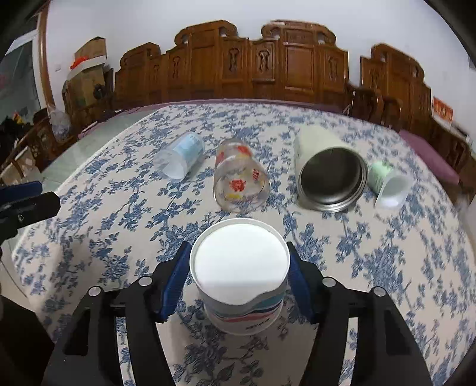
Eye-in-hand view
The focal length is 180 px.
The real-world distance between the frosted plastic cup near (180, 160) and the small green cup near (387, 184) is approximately 0.309 meters.
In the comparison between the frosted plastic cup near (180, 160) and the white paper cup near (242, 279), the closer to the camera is the white paper cup.
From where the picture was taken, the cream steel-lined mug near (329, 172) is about 0.225 meters away.
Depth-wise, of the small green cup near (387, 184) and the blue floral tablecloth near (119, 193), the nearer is the small green cup.
